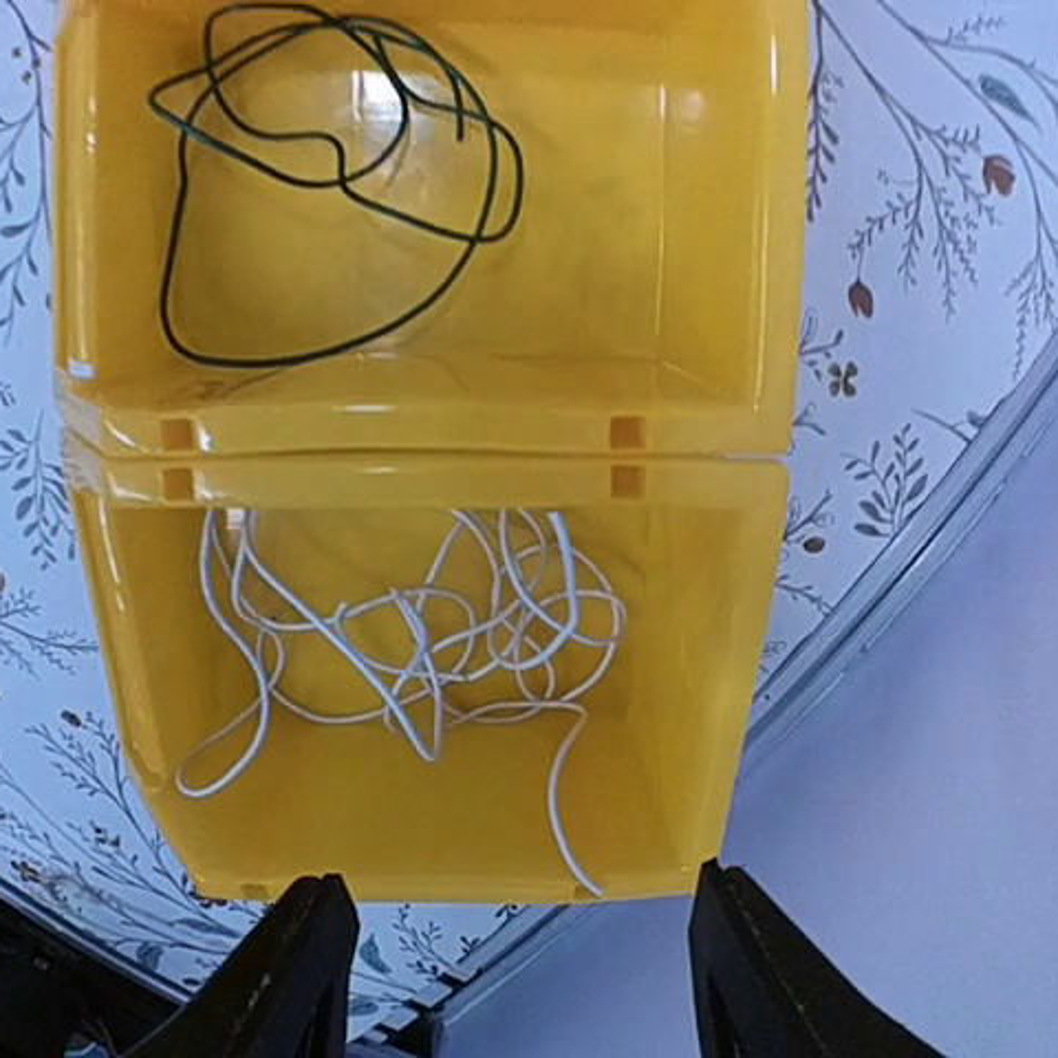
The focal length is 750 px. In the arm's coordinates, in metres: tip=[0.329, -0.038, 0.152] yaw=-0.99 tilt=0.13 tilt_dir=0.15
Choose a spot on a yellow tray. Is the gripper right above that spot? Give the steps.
Yellow tray: at (629, 325)
Going straight down, the gripper lands at: (486, 555)
Gap right in the picture ≈ 0.043 m
Gap up in the picture ≈ 0.067 m
Picture right, in the arm's axes = (cos(yaw), sin(yaw)) = (cos(-0.99), sin(-0.99)) = (0.549, -0.836)
Picture up, in the arm's axes = (-sin(yaw), cos(yaw)) = (0.836, 0.549)
Move = gap right × picture right + gap up × picture up = 0.043 × (0.549, -0.836) + 0.067 × (0.836, 0.549) = (0.080, 0.001) m
Target = tip + move = (0.329, -0.038) + (0.080, 0.001) = (0.409, -0.037) m
Length of the move = √(0.080² + 0.001²) = 0.080 m
Lined up (within 0.02 m)? 0.080 ≥ 0.02, so no
